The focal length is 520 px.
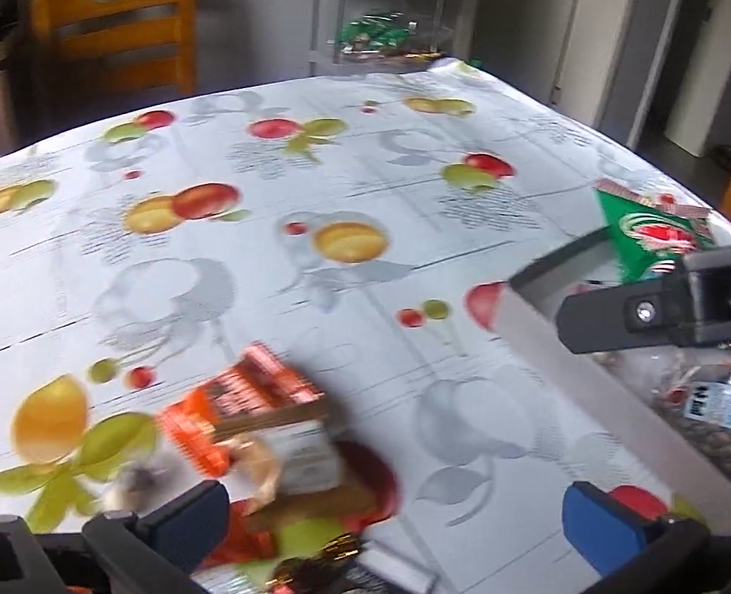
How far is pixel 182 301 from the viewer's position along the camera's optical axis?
32.9cm

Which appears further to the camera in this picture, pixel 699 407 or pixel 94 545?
pixel 699 407

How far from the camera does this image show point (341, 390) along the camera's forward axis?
282mm

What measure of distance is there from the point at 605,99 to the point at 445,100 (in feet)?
6.522

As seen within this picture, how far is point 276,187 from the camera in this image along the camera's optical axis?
1.453 feet

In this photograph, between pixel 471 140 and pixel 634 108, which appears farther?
pixel 634 108

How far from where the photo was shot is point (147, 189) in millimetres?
436

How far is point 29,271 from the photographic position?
344mm

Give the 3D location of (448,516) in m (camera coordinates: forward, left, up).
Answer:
(0.228, -0.039, -0.104)

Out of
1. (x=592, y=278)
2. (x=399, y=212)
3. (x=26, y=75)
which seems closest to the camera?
(x=592, y=278)

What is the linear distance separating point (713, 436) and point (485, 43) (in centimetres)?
224.0

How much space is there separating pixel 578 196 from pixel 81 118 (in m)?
1.230

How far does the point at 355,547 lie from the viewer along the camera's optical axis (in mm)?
210

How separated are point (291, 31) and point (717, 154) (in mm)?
3011

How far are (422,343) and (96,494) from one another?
205mm

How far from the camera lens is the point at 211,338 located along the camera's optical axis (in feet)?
1.000

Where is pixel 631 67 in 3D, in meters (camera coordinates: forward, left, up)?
(2.120, -1.267, 1.165)

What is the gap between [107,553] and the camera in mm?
74

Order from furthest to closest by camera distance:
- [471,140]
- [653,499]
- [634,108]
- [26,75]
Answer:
[634,108], [26,75], [471,140], [653,499]

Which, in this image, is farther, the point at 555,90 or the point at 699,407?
the point at 555,90

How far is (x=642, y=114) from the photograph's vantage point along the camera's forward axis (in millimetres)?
2352

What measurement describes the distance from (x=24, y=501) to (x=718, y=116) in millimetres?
3755

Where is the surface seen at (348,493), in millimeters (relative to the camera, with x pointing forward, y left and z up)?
(220, 8, -87)
